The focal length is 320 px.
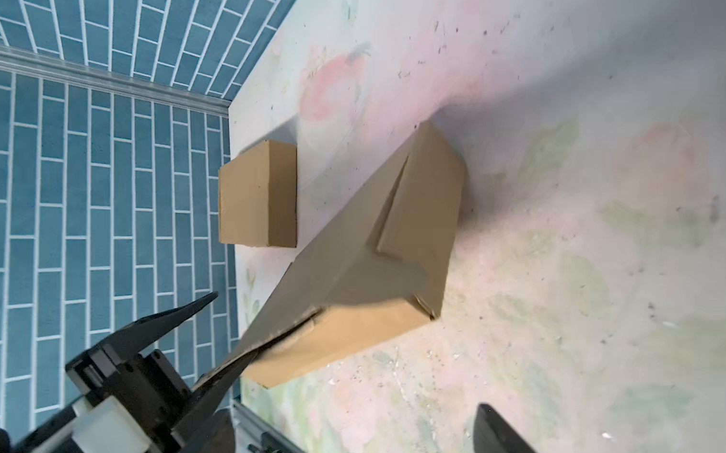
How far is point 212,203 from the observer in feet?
2.80

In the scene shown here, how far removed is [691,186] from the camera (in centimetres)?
18.9

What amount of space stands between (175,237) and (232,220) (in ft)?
0.77

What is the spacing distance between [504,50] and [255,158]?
1.359ft

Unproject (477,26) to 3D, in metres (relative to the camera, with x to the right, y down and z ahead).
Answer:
(0.100, -0.164, 0.295)

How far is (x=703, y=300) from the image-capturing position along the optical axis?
0.601 ft

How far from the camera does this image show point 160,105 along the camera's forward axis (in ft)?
2.67

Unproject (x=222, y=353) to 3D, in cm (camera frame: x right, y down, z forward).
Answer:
(-35.9, 30.5, 80.3)

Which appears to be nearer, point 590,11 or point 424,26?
point 590,11

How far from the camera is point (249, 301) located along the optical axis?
0.72 m

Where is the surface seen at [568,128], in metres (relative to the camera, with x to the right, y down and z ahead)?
(0.144, -0.064, 0.237)

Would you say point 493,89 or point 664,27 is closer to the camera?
point 664,27

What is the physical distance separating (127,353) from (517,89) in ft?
1.14

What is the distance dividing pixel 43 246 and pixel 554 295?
874 mm

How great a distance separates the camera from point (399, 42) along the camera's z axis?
14.52 inches

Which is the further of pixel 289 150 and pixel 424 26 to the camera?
pixel 289 150

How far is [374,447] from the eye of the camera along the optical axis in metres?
0.39

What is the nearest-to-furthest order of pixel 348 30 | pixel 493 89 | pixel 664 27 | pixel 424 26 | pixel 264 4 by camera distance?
pixel 664 27 → pixel 493 89 → pixel 424 26 → pixel 348 30 → pixel 264 4

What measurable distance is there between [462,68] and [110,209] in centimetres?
78.1

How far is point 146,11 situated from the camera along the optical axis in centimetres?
59.0

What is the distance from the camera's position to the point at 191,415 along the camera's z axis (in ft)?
0.76

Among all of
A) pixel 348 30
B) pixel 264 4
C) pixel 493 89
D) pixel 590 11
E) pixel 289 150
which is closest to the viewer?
pixel 590 11

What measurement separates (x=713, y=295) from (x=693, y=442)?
0.255 ft
